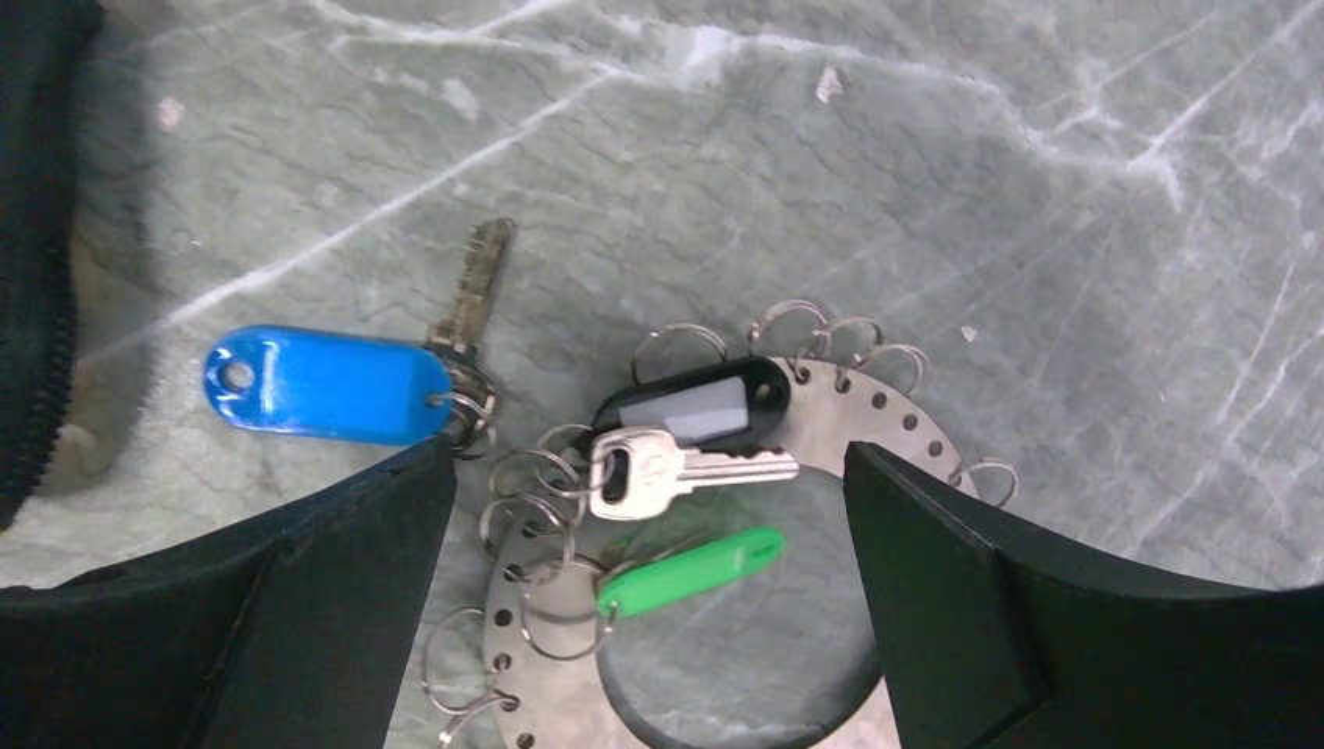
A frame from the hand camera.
Q: In this photo, which way should my eyes move to go from the silver key at (x=673, y=468) to the blue key at (x=309, y=383), left or right?
A: Left.
Q: From the viewpoint of someone looking back toward the camera, is the blue key at (x=309, y=383) on their right or left?
A: Right.
